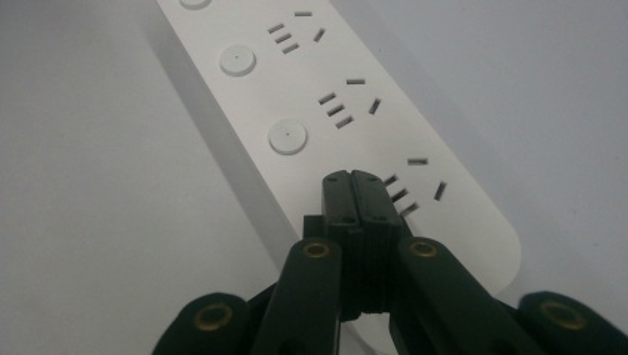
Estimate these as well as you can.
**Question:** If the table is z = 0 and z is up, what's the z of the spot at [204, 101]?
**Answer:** 0.0 in

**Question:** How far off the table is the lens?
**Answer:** 5.7 in

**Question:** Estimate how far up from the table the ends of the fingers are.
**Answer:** 1.4 in

